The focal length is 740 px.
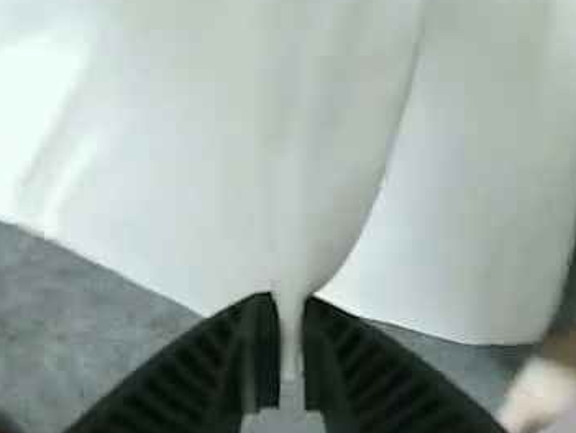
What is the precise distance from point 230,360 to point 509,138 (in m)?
0.107

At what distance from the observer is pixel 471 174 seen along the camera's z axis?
188 millimetres

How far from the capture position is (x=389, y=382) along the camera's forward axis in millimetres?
105

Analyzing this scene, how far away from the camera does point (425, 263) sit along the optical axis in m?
0.198

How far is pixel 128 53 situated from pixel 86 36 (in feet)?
0.037

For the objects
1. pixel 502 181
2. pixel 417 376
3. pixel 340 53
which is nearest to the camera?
pixel 417 376

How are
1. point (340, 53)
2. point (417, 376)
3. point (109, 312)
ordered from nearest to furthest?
point (417, 376), point (340, 53), point (109, 312)

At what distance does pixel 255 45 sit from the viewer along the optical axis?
177mm

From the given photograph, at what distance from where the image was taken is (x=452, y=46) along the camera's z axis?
176mm

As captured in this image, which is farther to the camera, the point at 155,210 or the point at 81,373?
the point at 81,373

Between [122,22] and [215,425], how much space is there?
117mm

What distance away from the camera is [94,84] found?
190 mm

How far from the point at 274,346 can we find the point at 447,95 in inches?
3.51

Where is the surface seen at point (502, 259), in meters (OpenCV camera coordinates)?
(0.057, 0.012, 0.195)

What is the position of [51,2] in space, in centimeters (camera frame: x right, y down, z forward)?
(-5.8, -5.3, 18.5)

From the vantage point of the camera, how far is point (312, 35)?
170 mm

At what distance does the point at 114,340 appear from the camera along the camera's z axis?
22.7cm

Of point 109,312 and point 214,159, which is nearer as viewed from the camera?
point 214,159

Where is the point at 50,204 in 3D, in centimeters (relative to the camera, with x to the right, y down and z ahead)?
(-6.3, -0.3, 20.2)

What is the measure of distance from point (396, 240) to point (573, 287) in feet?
0.163

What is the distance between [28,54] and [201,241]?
64 millimetres

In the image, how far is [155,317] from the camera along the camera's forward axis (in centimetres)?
22.2

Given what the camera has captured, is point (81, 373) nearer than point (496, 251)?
No
